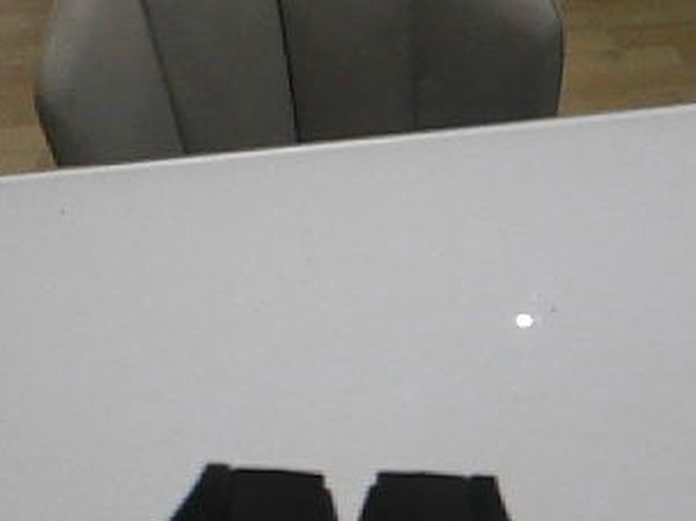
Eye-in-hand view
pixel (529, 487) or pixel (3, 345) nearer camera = pixel (529, 487)
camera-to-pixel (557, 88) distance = 105.2 centimetres
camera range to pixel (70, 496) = 58.4 centimetres
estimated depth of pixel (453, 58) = 107.7 centimetres
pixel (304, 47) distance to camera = 112.1 centimetres
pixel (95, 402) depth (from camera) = 64.7 centimetres
